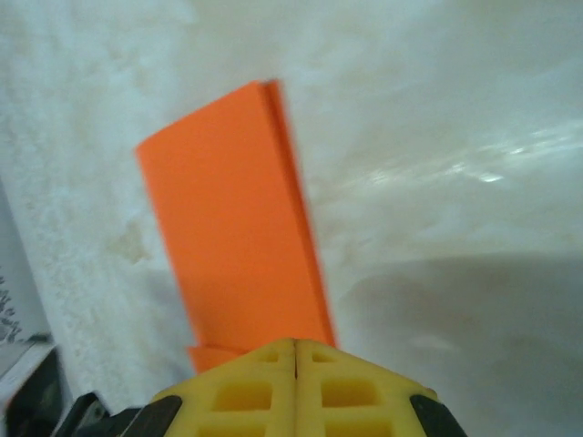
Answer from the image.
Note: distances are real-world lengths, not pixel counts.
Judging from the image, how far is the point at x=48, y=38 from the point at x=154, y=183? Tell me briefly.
Just about 15.7 centimeters.
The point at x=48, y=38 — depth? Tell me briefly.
Approximately 24.5 centimeters.
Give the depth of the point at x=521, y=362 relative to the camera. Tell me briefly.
7.9 centimeters, roughly.
